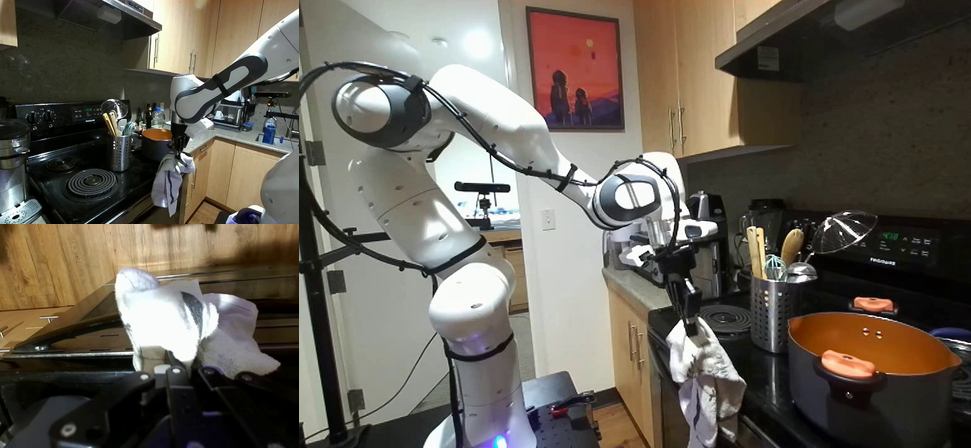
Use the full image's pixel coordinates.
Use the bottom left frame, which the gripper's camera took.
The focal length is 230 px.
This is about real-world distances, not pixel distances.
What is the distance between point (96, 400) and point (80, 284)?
48.35 inches

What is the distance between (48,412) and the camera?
0.984 feet

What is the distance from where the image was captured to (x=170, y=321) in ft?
0.503

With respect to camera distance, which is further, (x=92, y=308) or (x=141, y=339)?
(x=92, y=308)

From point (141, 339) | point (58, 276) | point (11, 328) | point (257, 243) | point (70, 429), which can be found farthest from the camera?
point (58, 276)

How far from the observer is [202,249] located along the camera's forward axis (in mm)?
1142

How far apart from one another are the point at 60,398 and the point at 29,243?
1123 millimetres

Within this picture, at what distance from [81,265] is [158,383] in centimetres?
119.7

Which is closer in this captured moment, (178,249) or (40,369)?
(40,369)

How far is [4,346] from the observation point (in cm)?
73.0

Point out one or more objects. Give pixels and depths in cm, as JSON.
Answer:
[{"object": "oven handle", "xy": [82, 328], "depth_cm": 38.9}, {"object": "towel", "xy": [160, 317], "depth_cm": 15.6}]

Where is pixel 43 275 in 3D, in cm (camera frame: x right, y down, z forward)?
(-58.0, -33.1, 122.1)

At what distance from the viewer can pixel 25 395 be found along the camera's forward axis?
367 mm

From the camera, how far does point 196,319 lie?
0.156 metres

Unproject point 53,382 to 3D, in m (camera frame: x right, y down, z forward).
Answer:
(-0.148, 0.072, 0.347)

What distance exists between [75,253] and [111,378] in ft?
3.365

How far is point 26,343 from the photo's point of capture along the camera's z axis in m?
0.415

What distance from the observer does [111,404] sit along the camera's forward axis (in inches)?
3.83
